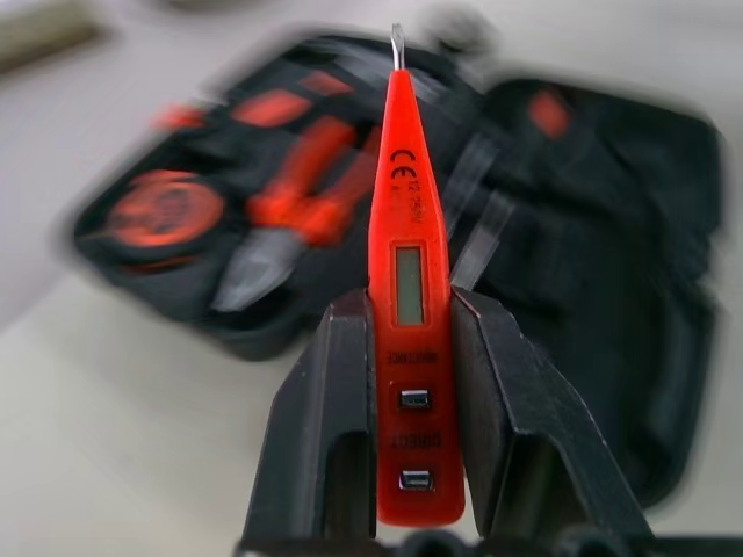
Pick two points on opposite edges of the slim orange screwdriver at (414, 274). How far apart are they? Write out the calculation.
Real span: about 1.6 cm
Edges: (370, 277), (448, 273)
Span in pixels = sqrt((448 - 370)^2 + (277 - 273)^2) = 78 px
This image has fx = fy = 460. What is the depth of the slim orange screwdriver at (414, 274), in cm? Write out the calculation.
Depth = focal length * real span / span in pixels = 460 * 1.6 / 78 = 9.4 cm
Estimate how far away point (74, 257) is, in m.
0.214
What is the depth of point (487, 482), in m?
0.065
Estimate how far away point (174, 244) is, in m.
0.213
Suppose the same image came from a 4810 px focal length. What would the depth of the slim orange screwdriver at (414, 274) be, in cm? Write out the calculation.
Depth = focal length * real span / span in pixels = 4810 * 1.6 / 78 = 98.7 cm
